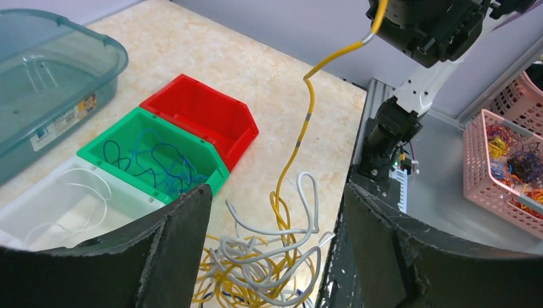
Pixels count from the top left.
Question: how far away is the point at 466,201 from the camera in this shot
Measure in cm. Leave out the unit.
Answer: 61.8

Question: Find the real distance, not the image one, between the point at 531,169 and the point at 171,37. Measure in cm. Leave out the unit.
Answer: 97.4

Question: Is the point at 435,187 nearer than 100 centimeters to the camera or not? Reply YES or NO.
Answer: YES.

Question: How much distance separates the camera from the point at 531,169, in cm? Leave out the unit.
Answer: 67.3

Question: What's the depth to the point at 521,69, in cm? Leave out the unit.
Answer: 69.9

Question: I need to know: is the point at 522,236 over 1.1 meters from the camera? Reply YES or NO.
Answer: NO.

